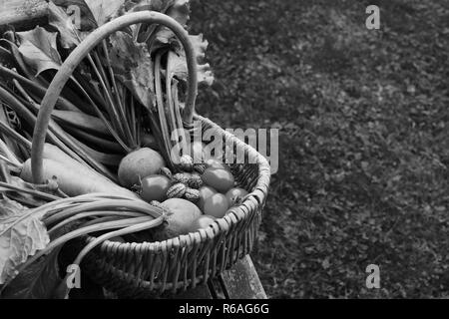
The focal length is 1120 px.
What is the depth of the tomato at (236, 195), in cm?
123.6
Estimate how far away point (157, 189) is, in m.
1.218
